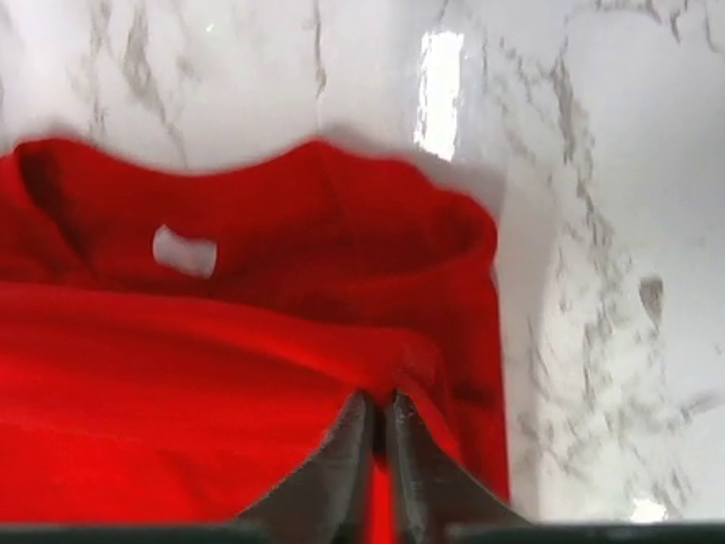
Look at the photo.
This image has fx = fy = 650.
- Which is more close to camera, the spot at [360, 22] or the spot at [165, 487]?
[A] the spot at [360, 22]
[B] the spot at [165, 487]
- A
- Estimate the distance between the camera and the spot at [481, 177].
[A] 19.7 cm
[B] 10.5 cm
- A
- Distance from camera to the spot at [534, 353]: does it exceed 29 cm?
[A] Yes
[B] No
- B
